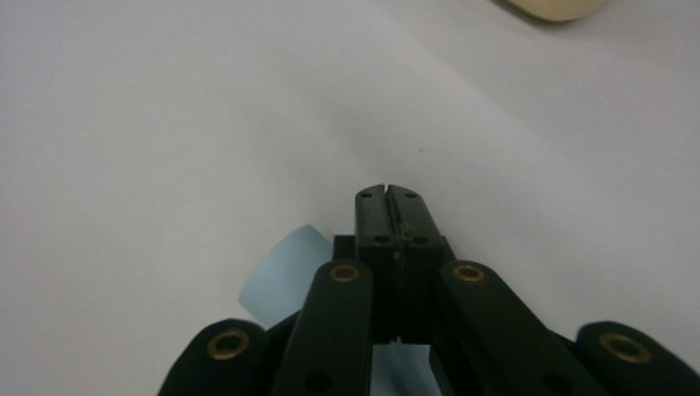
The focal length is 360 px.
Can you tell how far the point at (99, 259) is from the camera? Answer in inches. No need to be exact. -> approx. 5 in
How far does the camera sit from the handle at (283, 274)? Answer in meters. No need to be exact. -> approx. 0.09 m
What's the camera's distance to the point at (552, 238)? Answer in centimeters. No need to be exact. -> approx. 13 cm
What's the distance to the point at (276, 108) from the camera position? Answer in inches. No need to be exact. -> approx. 6 in
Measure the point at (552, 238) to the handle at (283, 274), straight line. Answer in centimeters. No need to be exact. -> approx. 10 cm
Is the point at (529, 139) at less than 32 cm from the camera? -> yes
